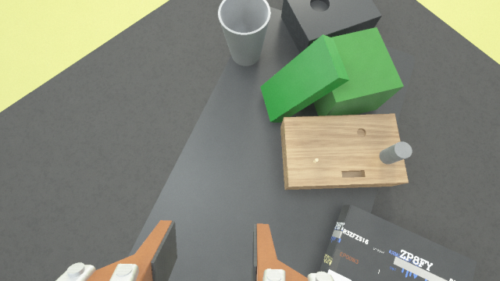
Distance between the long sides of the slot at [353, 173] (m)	0.009
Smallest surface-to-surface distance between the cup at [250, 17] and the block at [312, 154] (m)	0.114
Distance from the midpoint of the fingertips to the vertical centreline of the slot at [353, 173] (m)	0.162
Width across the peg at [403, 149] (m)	0.021
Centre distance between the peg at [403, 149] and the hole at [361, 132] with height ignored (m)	0.045
